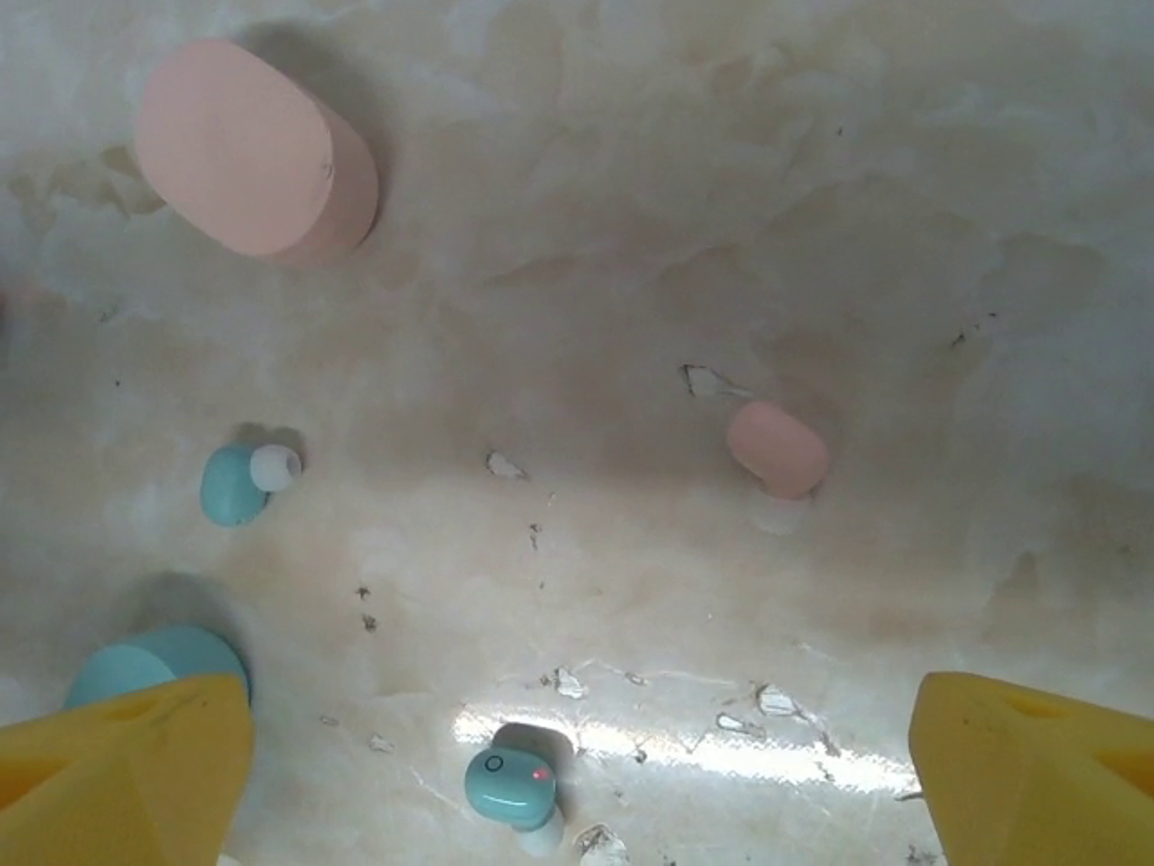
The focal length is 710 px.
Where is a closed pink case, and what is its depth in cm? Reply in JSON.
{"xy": [253, 148], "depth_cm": 15.8}
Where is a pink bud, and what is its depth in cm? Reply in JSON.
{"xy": [778, 448], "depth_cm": 14.4}
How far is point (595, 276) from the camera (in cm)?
16.4
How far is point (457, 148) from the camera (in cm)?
17.2
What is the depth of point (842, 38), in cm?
14.8
